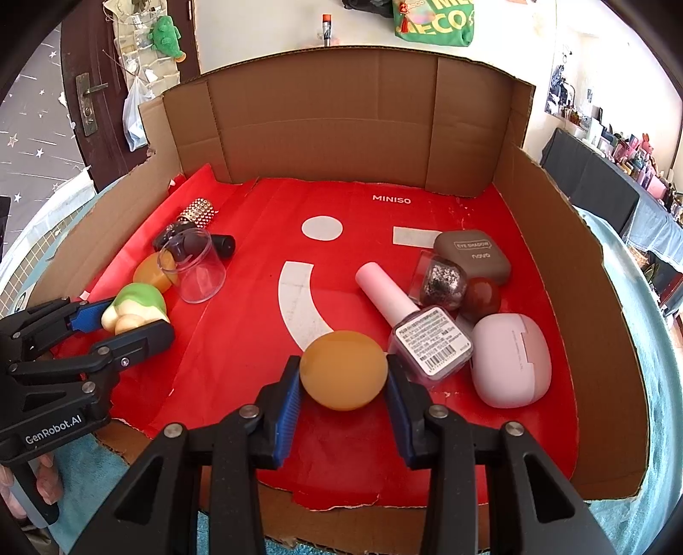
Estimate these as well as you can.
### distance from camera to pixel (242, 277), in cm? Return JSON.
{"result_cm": 16.5}

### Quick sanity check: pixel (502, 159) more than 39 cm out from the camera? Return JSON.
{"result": false}

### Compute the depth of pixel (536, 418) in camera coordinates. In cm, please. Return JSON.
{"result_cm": 9.4}

